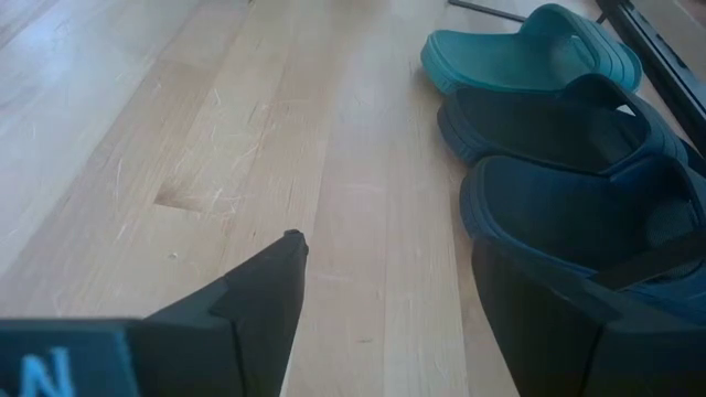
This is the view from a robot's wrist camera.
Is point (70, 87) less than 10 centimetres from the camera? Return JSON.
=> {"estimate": false}
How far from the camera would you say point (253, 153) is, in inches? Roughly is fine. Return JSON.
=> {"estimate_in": 10}
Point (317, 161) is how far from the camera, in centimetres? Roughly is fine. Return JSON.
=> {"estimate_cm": 26}
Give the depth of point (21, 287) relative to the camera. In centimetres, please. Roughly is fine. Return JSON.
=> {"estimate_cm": 17}
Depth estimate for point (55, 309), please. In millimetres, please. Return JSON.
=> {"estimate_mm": 169}
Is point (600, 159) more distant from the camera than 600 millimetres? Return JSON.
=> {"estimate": false}
